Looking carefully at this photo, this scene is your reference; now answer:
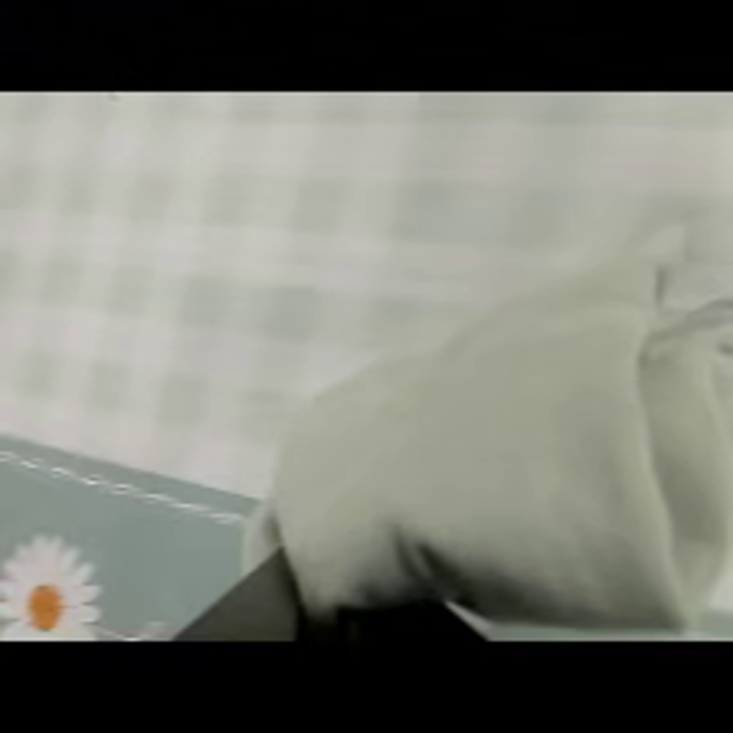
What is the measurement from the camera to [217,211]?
1.961 feet

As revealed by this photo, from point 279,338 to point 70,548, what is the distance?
266 mm

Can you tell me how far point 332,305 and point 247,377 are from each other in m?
0.088

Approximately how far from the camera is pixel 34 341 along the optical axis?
0.679m

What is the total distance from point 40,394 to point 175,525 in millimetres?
187

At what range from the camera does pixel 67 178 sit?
669mm

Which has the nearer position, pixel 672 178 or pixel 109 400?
pixel 672 178

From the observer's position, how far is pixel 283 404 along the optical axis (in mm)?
562

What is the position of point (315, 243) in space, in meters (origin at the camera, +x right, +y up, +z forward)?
(-0.002, 0.121, 0.556)

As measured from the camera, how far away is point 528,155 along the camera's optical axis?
1.601ft

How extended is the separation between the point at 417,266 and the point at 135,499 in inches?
11.64

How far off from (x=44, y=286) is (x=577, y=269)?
1.504ft

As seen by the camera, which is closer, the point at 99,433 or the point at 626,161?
the point at 626,161

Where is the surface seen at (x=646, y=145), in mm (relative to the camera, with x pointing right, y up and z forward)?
(200, 160, 459)

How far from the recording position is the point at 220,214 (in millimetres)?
597

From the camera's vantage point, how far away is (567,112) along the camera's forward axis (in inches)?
18.83

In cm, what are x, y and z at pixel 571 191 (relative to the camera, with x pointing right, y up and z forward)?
(16.0, 13.7, 47.6)

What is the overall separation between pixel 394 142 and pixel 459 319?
13.7 centimetres

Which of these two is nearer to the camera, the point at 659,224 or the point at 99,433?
the point at 659,224

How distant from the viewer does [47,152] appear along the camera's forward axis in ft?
2.233

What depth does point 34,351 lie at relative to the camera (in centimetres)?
67.8
